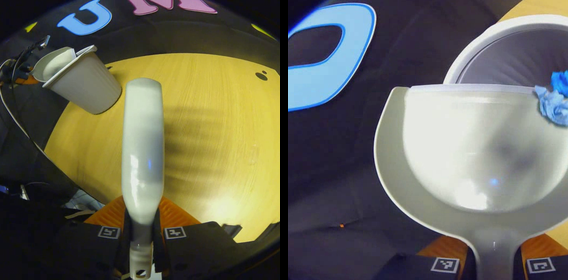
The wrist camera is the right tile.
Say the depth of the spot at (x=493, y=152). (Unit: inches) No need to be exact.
5

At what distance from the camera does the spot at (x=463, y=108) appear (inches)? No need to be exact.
6

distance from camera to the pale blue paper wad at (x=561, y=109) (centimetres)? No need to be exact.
12

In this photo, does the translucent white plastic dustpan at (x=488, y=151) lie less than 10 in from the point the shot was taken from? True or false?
true

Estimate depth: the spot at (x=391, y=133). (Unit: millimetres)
159

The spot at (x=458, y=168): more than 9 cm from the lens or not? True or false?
true

